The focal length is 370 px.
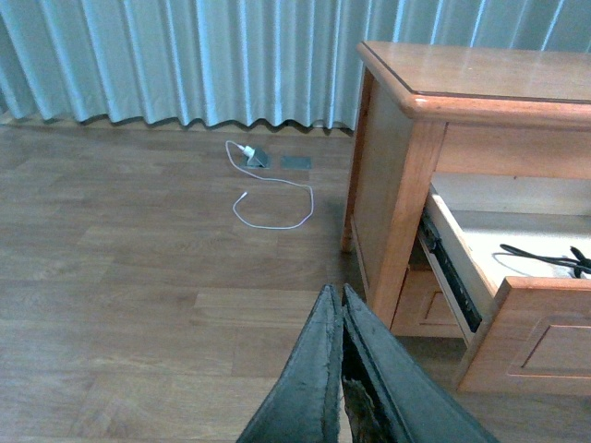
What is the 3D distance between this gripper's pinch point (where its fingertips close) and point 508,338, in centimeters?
28.4

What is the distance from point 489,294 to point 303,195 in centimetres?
94.7

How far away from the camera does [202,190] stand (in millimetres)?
1245

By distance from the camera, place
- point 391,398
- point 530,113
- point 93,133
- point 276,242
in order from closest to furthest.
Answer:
1. point 391,398
2. point 530,113
3. point 276,242
4. point 93,133

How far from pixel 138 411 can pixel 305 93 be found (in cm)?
141.1

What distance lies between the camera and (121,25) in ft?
4.847

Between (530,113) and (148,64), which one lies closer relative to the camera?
(530,113)

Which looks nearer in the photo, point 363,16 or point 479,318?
point 479,318

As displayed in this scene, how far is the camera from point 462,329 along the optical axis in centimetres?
37.0

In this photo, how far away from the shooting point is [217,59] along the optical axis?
1.567 metres

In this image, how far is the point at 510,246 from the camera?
1.602 ft

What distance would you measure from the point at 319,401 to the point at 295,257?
2.980ft

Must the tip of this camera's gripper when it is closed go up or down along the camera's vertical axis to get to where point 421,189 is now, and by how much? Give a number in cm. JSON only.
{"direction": "up", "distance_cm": 6.7}

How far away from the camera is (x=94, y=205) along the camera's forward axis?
3.734 ft

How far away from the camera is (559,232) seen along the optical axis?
54.1 centimetres

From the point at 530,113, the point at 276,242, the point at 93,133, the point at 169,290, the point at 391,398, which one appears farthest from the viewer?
the point at 93,133

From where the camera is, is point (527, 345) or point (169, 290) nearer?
point (527, 345)

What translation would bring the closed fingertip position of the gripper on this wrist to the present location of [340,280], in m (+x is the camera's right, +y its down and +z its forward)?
(0.102, 0.109, 0.804)

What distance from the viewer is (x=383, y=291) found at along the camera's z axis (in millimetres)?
555

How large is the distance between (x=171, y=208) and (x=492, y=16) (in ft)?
4.725

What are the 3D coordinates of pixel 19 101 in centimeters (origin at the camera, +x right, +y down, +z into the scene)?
(-125.4, -57.4, 166.2)

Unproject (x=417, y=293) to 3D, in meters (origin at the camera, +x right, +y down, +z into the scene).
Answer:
(0.185, 0.101, 0.555)

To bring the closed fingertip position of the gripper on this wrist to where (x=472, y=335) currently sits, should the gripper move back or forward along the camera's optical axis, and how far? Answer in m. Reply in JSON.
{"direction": "forward", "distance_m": 0.246}

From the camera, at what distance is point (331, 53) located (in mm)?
1561

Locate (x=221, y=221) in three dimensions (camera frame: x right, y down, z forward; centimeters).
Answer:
(-21.8, -1.5, 109.0)

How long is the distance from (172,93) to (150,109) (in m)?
0.126

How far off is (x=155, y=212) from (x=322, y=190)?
551mm
